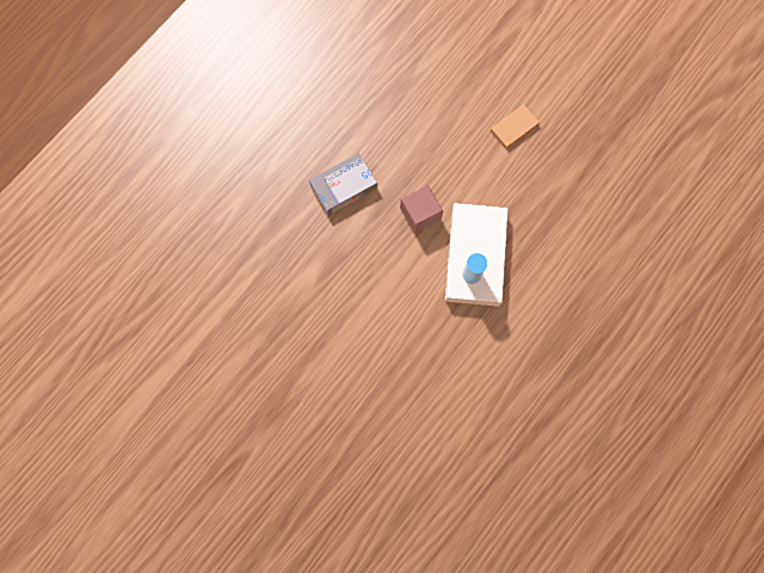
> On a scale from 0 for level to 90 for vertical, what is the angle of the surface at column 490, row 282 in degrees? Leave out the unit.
0
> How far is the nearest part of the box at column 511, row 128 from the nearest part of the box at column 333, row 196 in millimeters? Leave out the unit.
153
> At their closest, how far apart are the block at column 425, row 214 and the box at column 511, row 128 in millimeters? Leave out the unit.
110
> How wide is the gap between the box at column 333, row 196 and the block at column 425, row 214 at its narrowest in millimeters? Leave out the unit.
36
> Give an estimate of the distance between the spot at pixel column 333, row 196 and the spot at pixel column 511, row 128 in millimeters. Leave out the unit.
228
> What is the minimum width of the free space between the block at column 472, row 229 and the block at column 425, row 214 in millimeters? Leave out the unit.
12
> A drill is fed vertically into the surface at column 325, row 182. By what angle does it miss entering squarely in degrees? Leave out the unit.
0
